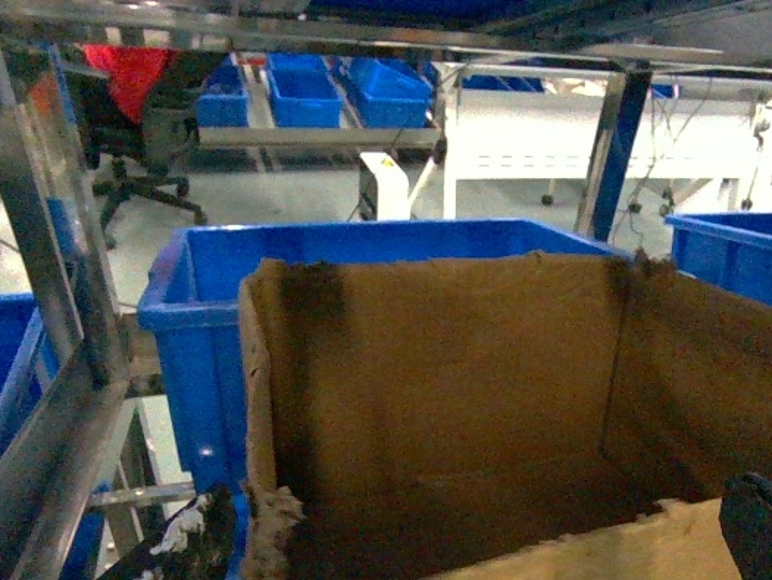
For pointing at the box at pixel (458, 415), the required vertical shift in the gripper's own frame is down.
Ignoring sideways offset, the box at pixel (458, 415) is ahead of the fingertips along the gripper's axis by 32 centimetres.
